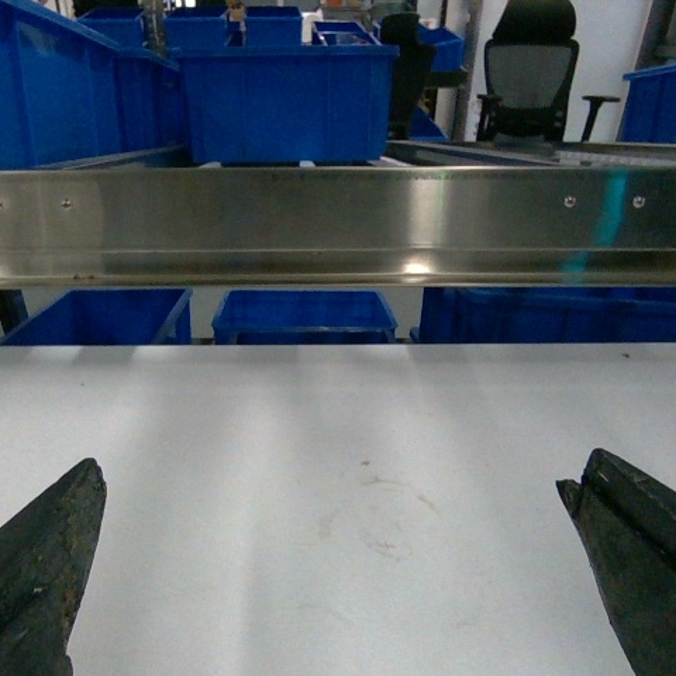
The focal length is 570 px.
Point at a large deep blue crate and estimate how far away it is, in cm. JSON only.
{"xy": [264, 104], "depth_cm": 90.3}
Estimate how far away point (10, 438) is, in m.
0.44
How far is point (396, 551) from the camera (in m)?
0.35
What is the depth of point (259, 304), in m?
1.53
